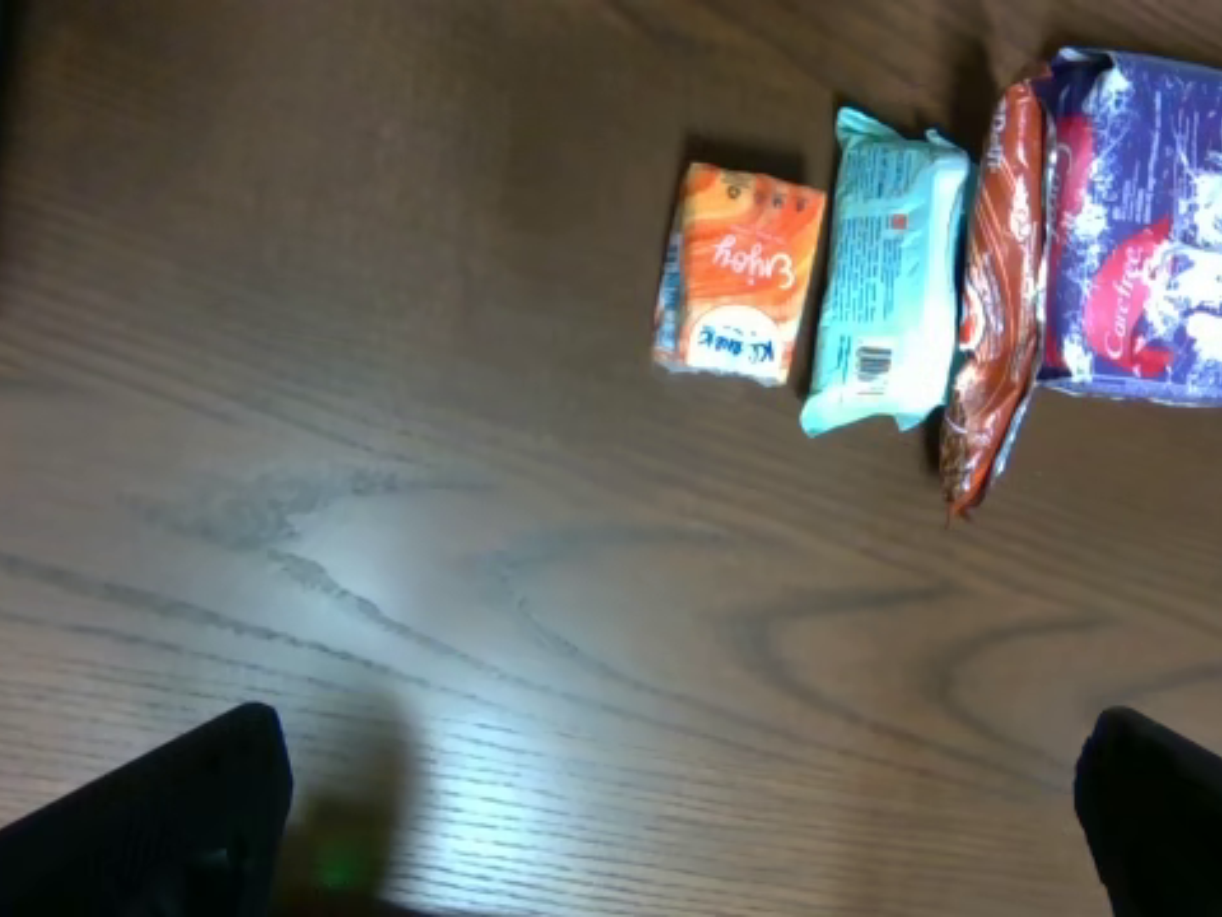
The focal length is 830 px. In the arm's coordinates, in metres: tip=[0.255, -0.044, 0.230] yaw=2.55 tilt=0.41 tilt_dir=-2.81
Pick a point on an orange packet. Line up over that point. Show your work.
Orange packet: at (744, 233)
Going straight down, the gripper lands at: (525, 462)
Offset right in the picture ≈ 0.077 m
Offset up in the picture ≈ 0.088 m
Picture right, in the arm's axes = (cos(yaw), sin(yaw)) = (cos(2.55), sin(2.55)) = (-0.830, 0.558)
Picture up, in the arm's axes = (-sin(yaw), cos(yaw)) = (-0.558, -0.830)
Move = offset right · picture right + offset up · picture up = 0.077 · (-0.830, 0.558) + 0.088 · (-0.558, -0.830) = (-0.113, -0.030) m
Goal = tip + move = (0.255, -0.044) + (-0.113, -0.030) = (0.142, -0.074) m
Length of the move = √((-0.113)² + (-0.030)²) = 0.117 m
Already lined up (within 0.02 m)? 0.117 ≥ 0.02, so no
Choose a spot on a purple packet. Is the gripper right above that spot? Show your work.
Purple packet: at (1197, 149)
Going straight down, the gripper lands at: (525, 462)
Offset right in the picture ≈ 0.246 m
Offset up in the picture ≈ 0.123 m
Picture right, in the arm's axes = (cos(yaw), sin(yaw)) = (cos(2.55), sin(2.55)) = (-0.830, 0.558)
Picture up, in the arm's axes = (-sin(yaw), cos(yaw)) = (-0.558, -0.830)
Move = offset right · picture right + offset up · picture up = 0.246 · (-0.830, 0.558) + 0.123 · (-0.558, -0.830) = (-0.273, 0.035) m
Goal = tip + move = (0.255, -0.044) + (-0.273, 0.035) = (-0.018, -0.009) m
Length of the move = √((-0.273)² + 0.035²) = 0.275 m
Lined up (within 0.02 m)? 0.275 ≥ 0.02, so no
